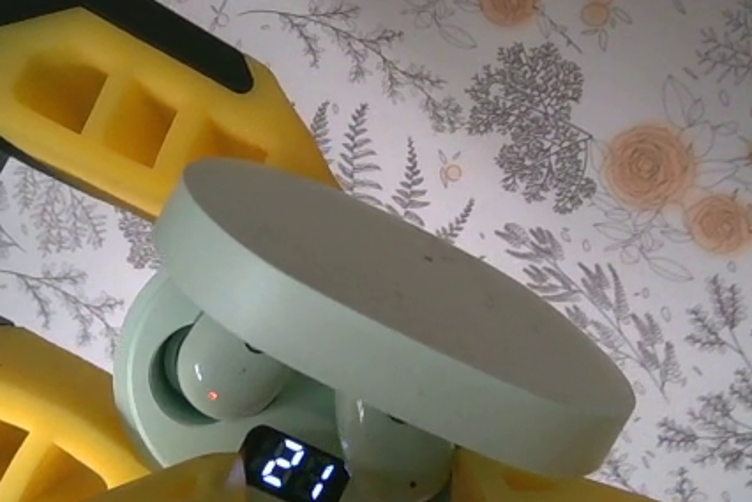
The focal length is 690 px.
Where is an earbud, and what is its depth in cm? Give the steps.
Location: (403, 465)
Opposite edges: (341, 438), (443, 487)
Span in the image = sqrt((443 - 341)^2 + (487 - 438)^2) = 113 px
True span: about 1.6 cm
Depth = focal length * true span / span in the image = 690 * 1.6 / 113 = 9.8 cm
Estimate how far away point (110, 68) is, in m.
0.093
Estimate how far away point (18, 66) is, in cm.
8.8
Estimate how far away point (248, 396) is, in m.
0.090
